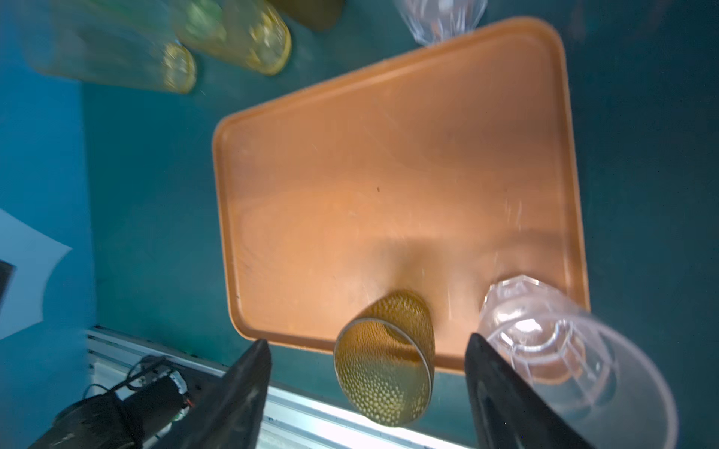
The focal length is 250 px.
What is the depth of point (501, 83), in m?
0.210
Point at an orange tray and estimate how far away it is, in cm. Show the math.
Position in the image: (400, 176)
Edge pixels: (220, 221), (577, 185)
Apparent span = √((577 − 220)² + (221 − 185)²) = 359 px
Physical span ≈ 38.6 cm
Distance from the camera = focal length × physical span / apparent span = 250 × 38.6 / 359 = 26.9 cm
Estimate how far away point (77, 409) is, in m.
0.288
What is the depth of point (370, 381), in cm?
20.2
